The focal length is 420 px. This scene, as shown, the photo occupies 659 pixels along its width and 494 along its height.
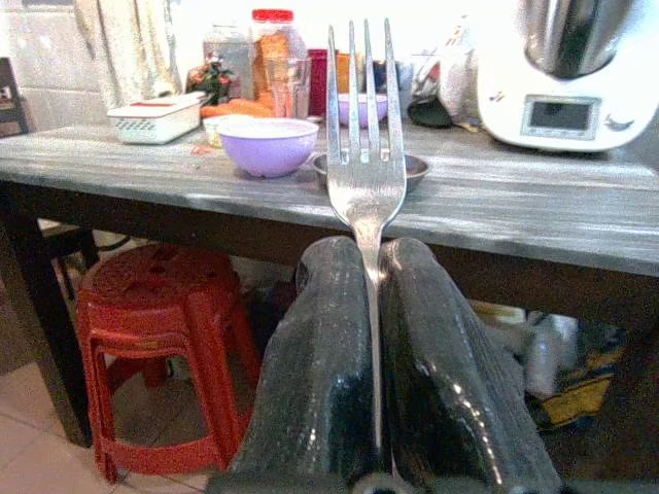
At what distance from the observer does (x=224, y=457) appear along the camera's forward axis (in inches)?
34.69

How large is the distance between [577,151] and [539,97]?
11.7 centimetres

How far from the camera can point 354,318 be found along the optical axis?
2.63 inches

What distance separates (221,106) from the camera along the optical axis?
0.924m

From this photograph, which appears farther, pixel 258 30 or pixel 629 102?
pixel 258 30

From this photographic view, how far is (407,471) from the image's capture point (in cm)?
6.6

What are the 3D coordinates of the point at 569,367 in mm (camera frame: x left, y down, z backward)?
(-518, 272, -890)

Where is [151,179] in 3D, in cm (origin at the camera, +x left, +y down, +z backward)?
(23.8, -8.4, -56.4)

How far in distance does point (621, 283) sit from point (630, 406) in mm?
185

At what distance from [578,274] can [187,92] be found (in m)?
0.935

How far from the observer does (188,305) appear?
0.766 meters

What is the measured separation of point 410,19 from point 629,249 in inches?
31.93

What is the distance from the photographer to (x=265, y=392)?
0.195 ft

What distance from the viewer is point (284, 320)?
0.239 feet

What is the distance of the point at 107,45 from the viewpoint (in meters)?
1.188

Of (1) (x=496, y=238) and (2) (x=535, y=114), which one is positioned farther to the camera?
(2) (x=535, y=114)

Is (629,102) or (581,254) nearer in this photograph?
(581,254)

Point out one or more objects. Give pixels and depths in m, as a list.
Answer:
- fork [366,187]: 0.121 m
